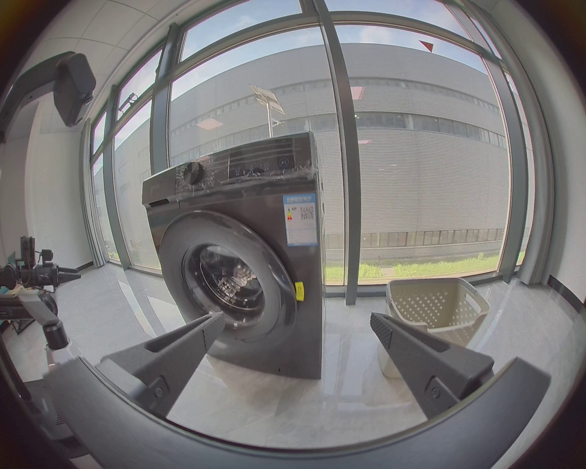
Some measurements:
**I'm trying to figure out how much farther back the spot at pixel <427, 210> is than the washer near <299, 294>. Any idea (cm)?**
40.0cm, approximately.

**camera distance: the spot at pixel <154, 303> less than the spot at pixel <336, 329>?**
Nope

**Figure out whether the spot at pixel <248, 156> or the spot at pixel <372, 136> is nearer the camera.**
Pretty sure it's the spot at pixel <248, 156>.

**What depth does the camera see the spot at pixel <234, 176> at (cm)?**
Close to 32.0cm.

